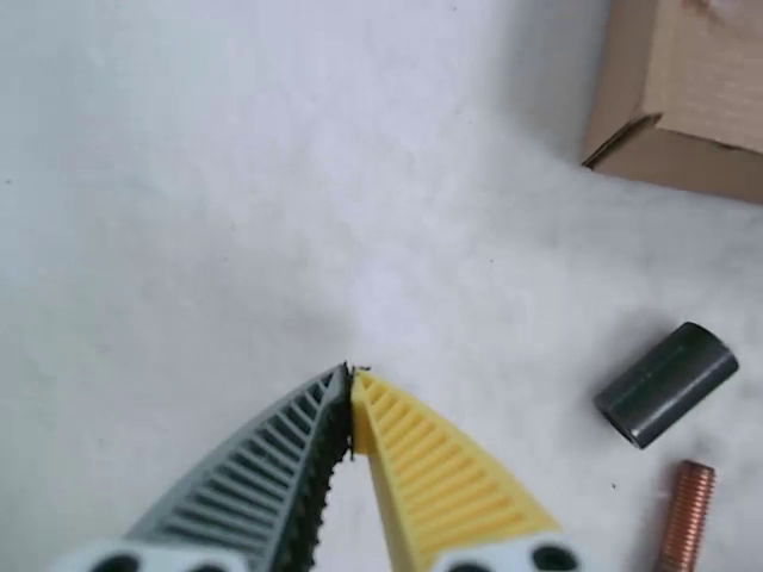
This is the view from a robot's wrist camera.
Please give distance of the cardboard box at (x=668, y=131) from the spare sleeve at (x=665, y=384). In mm, please. Return JSON.
Answer:
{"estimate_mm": 64}
i need the depth for the cardboard box at (x=668, y=131)
In mm, please. Return JSON.
Answer:
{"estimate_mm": 117}
The spare sleeve at (x=665, y=384) — how long is it (mm)? Return JSON.
Answer:
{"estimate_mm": 35}
